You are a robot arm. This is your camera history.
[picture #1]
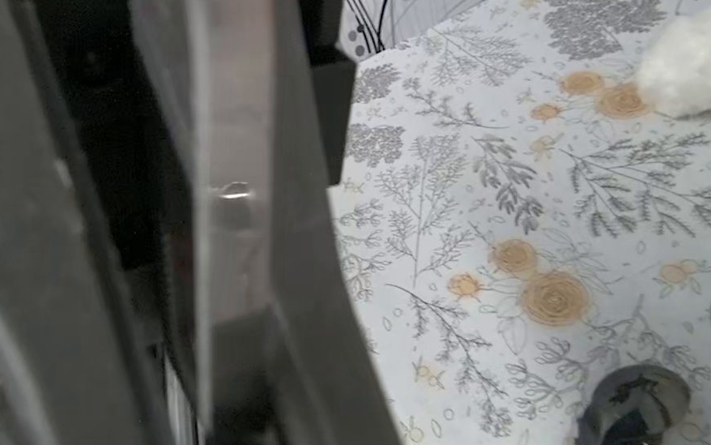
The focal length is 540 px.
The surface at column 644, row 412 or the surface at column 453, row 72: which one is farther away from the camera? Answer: surface at column 453, row 72
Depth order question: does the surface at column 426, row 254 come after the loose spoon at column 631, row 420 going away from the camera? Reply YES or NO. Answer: YES
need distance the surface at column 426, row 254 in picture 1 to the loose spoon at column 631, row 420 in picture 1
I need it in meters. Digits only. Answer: 0.164
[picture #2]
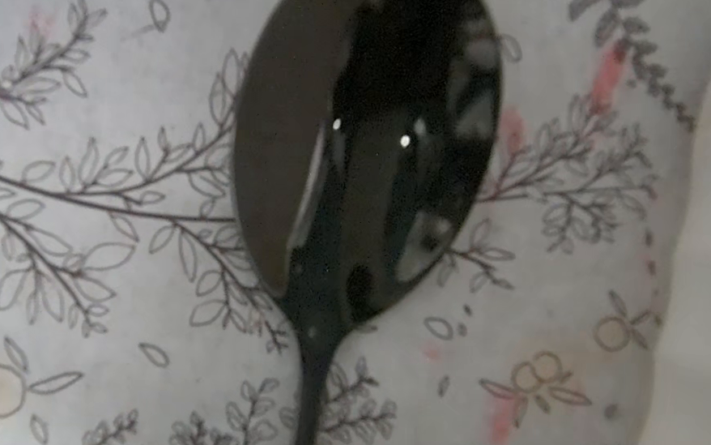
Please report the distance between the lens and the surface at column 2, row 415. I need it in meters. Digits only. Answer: 0.083
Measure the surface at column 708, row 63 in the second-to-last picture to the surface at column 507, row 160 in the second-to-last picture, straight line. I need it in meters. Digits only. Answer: 0.131
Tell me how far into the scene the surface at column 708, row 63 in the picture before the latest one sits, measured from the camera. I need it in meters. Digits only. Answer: 0.407
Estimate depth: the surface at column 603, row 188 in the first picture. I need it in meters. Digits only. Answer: 0.419
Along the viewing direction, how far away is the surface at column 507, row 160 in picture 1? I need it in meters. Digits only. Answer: 0.462
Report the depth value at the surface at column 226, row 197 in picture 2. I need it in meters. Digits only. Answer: 0.091
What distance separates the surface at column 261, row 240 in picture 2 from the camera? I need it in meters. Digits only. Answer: 0.085
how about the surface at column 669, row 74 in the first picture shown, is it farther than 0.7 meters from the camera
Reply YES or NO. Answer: NO
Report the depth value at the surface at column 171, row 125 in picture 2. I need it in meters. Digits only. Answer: 0.089
